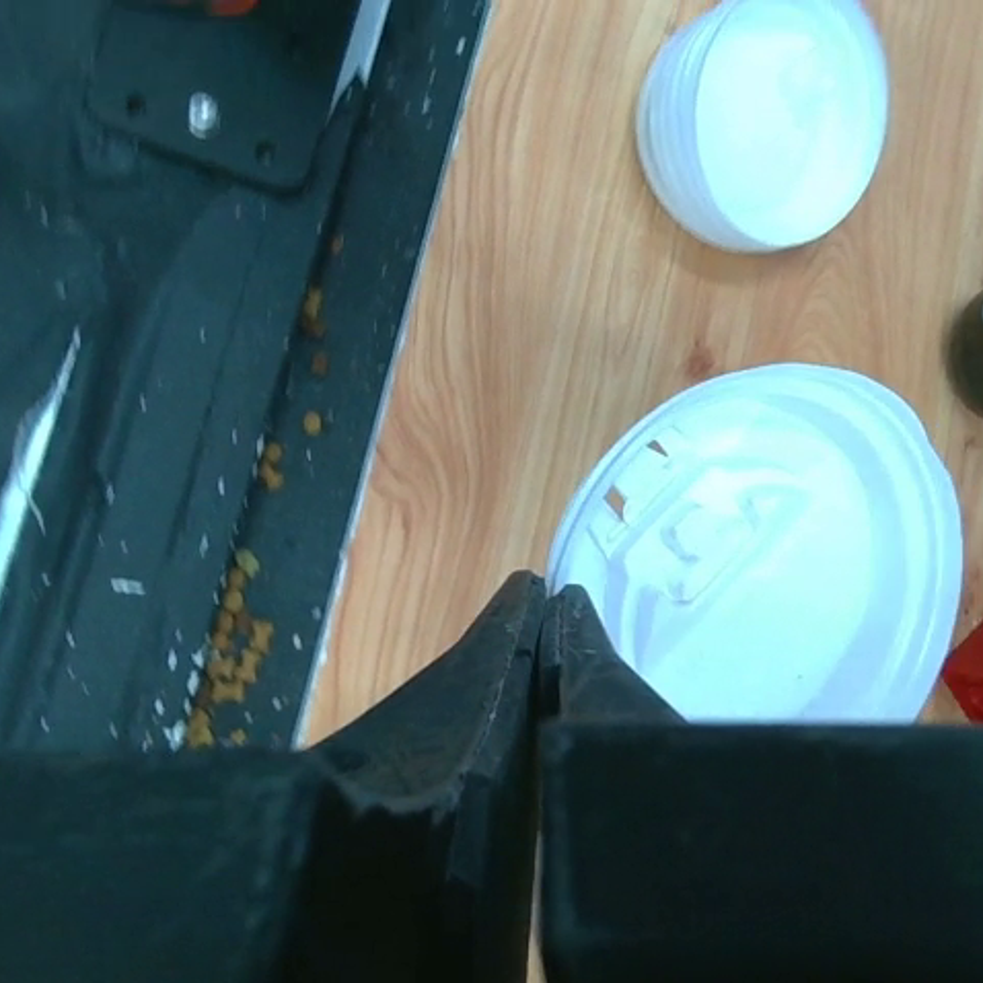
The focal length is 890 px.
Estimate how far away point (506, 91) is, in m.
0.334
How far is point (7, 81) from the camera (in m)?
0.270
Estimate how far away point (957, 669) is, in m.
0.374
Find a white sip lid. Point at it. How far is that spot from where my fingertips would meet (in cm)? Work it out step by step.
Where the fingertips would meet: pixel (546, 595), depth ≈ 14.9 cm
White sip lid: pixel (761, 101), depth ≈ 32.2 cm
Ahead = object depth - fingertip depth = 32.2 - 14.9 = 17.3 cm
Right of the fingertips ≈ 7.2 cm
Down from the fingertips ≈ -16.0 cm
Distance = √(ahead² + right² + down²) = √(17.3² + 7.2² + (-16.0)²) = 24.6 cm
